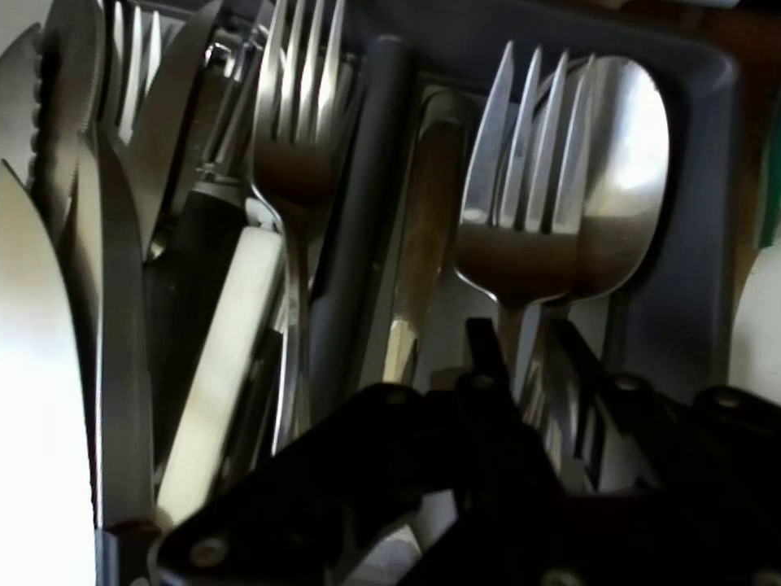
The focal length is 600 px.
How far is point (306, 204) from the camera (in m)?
0.188
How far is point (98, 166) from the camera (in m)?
0.174
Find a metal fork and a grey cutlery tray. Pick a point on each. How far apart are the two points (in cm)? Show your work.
Metal fork: at (521, 218), depth ≈ 19.3 cm
Grey cutlery tray: at (665, 343), depth ≈ 19.1 cm
Offset across the image ≈ 6.1 cm
Depth offset = 19.3 − 19.1 = 0.2 cm
Straight-line distance = √(offset across the image² + depth offset²) = √(6.1² + 0.2²) = 6.1 cm
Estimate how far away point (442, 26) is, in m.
0.198
